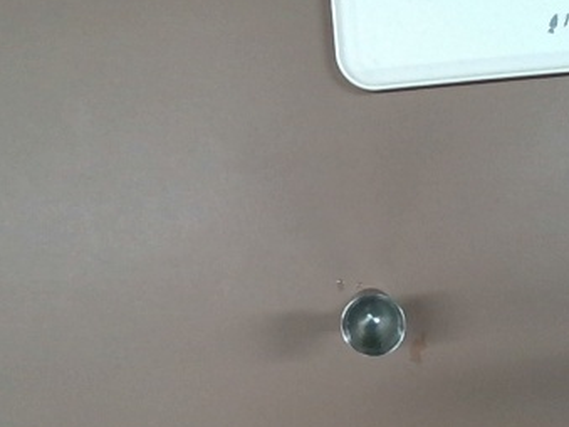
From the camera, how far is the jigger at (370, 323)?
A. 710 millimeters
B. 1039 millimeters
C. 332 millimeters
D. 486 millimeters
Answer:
D. 486 millimeters
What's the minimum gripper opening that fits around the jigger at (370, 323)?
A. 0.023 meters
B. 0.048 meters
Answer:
B. 0.048 meters
